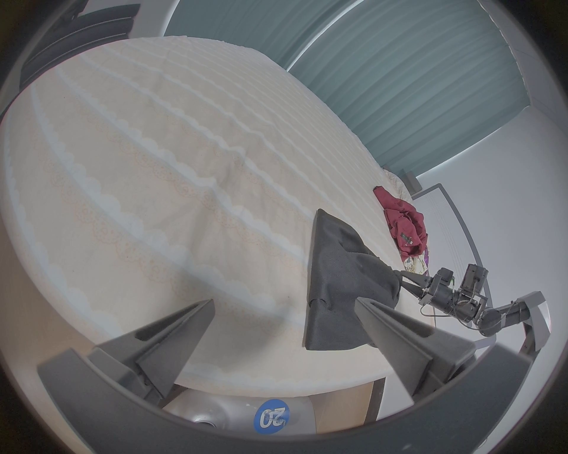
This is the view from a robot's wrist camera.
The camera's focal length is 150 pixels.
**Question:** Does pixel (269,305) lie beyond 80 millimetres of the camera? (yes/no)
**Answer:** Yes.

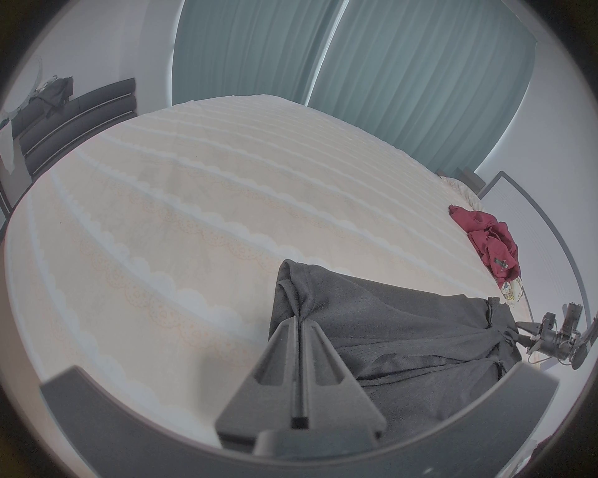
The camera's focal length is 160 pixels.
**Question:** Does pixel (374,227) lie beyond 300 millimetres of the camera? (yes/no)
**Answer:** No.

